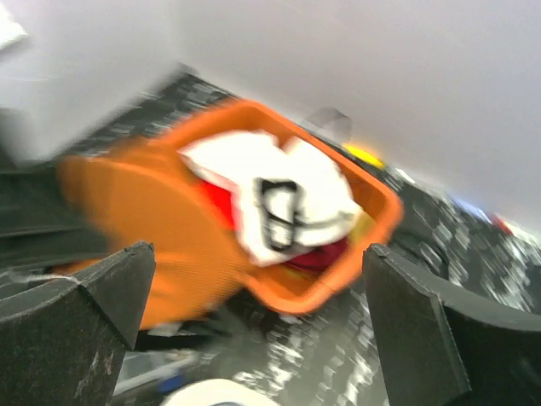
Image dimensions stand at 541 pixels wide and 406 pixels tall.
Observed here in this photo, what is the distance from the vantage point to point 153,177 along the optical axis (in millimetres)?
265

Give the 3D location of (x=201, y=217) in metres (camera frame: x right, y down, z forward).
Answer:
(-0.050, 0.010, 0.270)

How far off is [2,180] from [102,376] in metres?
0.181

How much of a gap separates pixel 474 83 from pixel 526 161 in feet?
0.545

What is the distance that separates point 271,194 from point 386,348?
1.538 ft

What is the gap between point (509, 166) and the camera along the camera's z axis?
0.641m

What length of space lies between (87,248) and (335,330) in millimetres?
408

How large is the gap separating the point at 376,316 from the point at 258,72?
78.1 centimetres

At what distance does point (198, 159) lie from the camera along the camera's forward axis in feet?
2.079

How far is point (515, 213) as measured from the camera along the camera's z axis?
0.693 meters

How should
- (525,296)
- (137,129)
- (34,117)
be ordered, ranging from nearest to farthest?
(525,296)
(34,117)
(137,129)

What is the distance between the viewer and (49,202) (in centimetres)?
24.8

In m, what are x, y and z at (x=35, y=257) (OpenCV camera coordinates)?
(-0.156, 0.036, 0.244)

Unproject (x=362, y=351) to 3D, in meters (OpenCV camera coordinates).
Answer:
(0.136, 0.220, 0.541)

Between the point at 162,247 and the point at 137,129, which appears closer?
the point at 162,247

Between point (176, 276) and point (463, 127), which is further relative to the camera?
point (463, 127)

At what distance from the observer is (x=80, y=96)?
2.503 ft

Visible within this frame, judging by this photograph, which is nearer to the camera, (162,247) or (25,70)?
(162,247)

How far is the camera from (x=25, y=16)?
1.995 ft

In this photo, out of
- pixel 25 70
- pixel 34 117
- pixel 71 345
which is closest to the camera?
pixel 71 345

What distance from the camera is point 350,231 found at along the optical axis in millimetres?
588

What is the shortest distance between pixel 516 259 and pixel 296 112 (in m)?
0.528

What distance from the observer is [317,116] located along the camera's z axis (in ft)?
2.683
